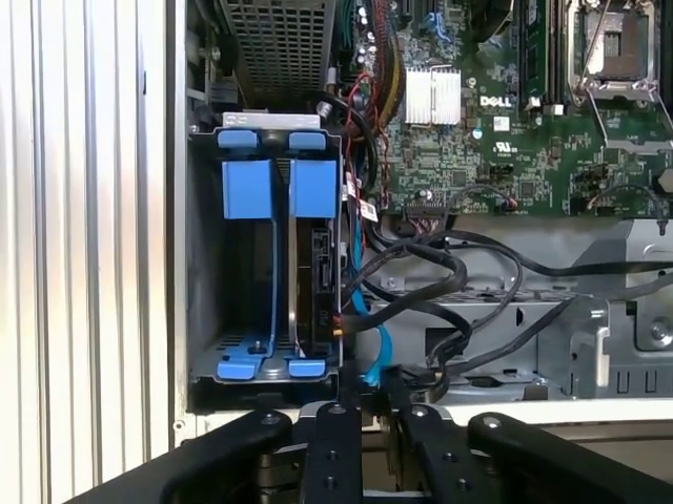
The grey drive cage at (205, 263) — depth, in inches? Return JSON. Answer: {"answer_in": 8.9}
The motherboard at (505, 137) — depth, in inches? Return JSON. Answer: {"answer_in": 13.4}
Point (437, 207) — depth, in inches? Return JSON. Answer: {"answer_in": 13.1}
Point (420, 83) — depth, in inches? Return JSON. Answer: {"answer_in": 12.9}
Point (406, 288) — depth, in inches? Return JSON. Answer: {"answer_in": 13.8}
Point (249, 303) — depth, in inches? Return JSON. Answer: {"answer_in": 12.8}
